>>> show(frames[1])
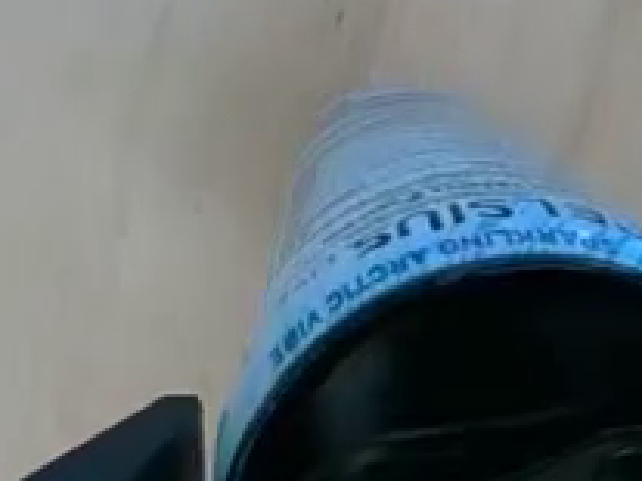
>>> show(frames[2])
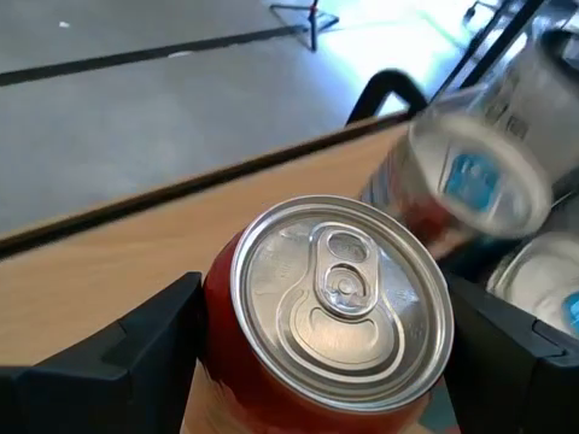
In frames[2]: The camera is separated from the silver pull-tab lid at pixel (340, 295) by 0.085 m.
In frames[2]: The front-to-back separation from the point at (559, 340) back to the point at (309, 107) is 1.617 m.
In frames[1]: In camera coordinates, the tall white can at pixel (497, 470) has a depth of 0.087 m.
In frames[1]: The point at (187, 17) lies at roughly 0.228 m from the camera.
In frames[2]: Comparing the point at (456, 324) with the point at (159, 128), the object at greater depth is the point at (159, 128).
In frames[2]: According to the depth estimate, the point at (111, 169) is 1.219 m from the camera.
